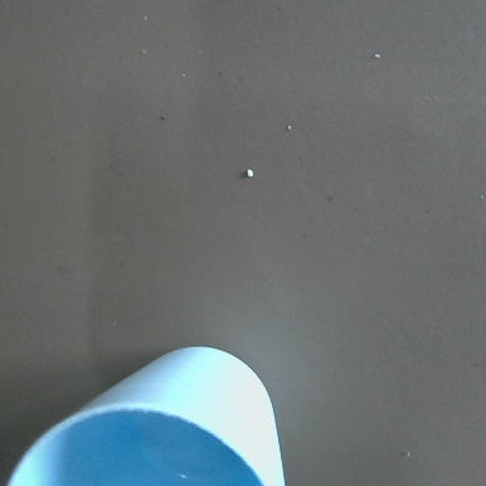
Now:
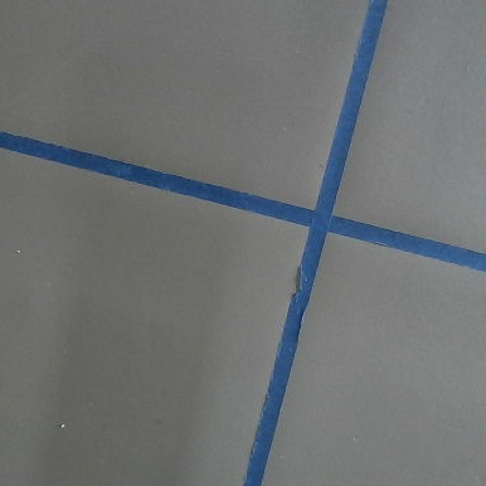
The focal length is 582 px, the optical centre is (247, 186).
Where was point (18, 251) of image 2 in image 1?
[374, 57]
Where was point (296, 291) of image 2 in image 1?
out of view
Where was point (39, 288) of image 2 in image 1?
[419, 109]
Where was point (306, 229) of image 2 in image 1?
out of view
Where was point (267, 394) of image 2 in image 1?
out of view
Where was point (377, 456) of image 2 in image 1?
out of view
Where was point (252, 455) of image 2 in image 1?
out of view
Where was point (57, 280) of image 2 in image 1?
[446, 89]
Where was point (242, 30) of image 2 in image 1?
out of view
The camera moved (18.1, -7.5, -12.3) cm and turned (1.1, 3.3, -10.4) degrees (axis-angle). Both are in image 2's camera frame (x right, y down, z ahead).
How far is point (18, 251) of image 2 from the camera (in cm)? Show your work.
Match in image 1: (374, 57)
Lens distortion: small
Without the rotation = (374, 57) rotated by (-1.1, -3.3, 10.4) degrees = (359, 92)
Parallax in x = 359 − 18 = 341 px
Pixels from centre = 359 − 247 = 112 px
Depth = (focal length × move right − pixels from centre × move ahead) ÷ parallax = (582 × 18.1 − 112 × (-12.3)) ÷ 341 = (10534.2 − (-1377.6)) ÷ 341 = 11911.8 ÷ 341 = 34.9 cm
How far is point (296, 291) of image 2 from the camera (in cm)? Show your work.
Match in image 1: out of view, so can't triangulate
Depth ≈ 34.1 cm
